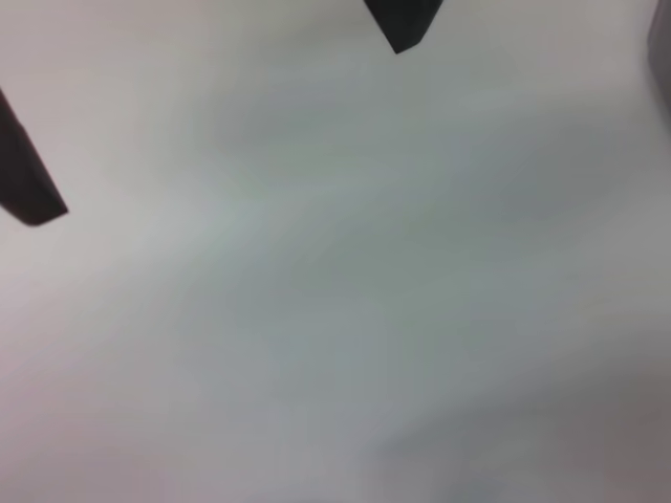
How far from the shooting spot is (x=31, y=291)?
10.72 inches

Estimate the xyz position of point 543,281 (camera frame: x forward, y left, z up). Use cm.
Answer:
(24.1, -7.6, -1.0)

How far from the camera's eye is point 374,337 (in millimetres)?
241

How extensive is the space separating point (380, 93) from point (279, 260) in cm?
9.3

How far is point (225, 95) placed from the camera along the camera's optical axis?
0.998 ft

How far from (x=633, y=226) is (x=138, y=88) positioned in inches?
9.19

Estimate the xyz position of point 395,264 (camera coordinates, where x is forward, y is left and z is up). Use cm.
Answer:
(25.3, -2.2, -0.4)

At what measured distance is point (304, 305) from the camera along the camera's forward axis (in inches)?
9.89

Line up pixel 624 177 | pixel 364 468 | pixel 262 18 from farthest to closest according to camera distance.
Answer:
pixel 262 18 > pixel 624 177 > pixel 364 468

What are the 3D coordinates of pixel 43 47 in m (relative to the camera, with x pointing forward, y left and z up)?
(0.336, 0.156, 0.109)

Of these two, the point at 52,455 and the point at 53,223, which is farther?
the point at 53,223

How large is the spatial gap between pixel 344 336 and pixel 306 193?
68 mm

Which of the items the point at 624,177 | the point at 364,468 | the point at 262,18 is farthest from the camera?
the point at 262,18

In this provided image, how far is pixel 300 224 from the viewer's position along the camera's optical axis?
0.268m

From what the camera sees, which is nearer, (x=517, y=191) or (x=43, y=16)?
(x=517, y=191)

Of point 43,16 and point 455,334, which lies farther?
point 43,16

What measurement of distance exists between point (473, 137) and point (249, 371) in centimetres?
13.6

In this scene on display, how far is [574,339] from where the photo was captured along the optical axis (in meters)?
0.230

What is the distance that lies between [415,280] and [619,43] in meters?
0.144

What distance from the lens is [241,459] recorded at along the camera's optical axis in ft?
0.751

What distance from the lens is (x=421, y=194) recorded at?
0.870 ft

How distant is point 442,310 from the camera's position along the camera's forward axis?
0.242 metres

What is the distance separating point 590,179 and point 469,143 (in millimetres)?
51
